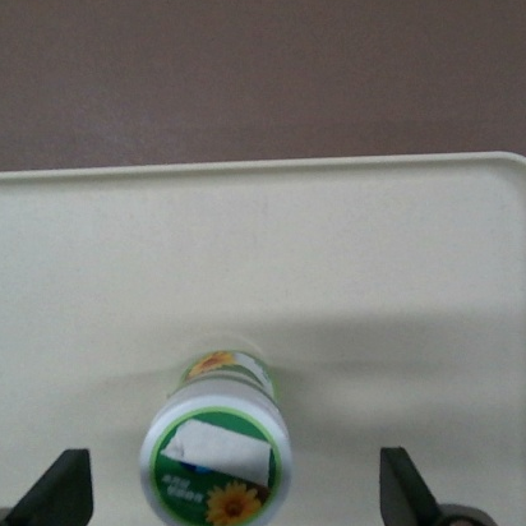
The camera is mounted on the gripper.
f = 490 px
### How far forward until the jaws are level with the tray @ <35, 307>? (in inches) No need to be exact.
4

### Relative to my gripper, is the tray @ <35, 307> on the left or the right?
left

